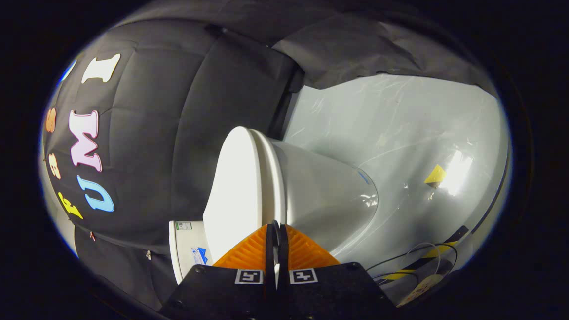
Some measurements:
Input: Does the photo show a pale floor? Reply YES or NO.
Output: YES
